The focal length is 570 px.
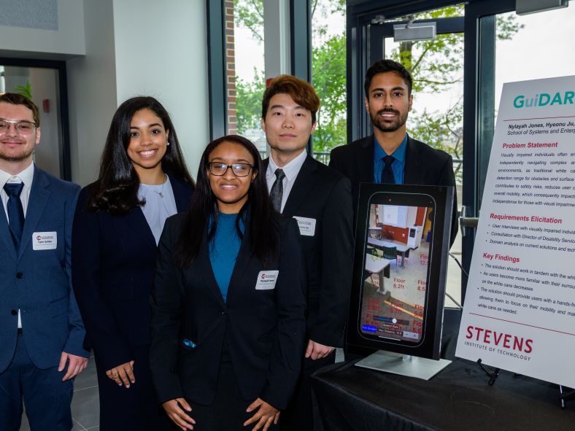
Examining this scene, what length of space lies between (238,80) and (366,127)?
7.41 ft

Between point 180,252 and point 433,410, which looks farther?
point 180,252

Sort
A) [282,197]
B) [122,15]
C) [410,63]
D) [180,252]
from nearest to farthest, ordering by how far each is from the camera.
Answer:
[180,252] → [282,197] → [410,63] → [122,15]

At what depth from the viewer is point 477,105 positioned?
11.0 ft

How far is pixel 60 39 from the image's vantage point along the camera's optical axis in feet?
19.8

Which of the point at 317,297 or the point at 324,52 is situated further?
the point at 324,52

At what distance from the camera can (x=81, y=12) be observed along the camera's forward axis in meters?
6.09

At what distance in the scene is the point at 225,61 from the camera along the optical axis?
5.97m

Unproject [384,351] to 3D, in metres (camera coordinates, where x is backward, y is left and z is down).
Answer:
(-1.71, -0.29, 0.41)

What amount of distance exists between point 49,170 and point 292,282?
20.2 feet

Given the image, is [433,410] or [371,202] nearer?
[433,410]

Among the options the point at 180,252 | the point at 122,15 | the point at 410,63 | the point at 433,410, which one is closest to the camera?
the point at 433,410

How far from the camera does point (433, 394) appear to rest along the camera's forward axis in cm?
141

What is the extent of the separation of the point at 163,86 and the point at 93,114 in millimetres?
937

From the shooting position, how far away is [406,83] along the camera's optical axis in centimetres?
226

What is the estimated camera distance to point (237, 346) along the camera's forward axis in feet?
5.27

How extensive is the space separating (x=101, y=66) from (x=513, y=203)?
5113mm

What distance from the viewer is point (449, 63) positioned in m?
3.91

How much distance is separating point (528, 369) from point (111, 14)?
5135mm

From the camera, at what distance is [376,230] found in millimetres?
1673

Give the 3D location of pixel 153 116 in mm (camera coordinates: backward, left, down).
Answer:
(-2022, 474, -352)

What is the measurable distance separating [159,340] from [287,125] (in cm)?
87

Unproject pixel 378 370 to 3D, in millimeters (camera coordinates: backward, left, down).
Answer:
(-1577, -254, 434)
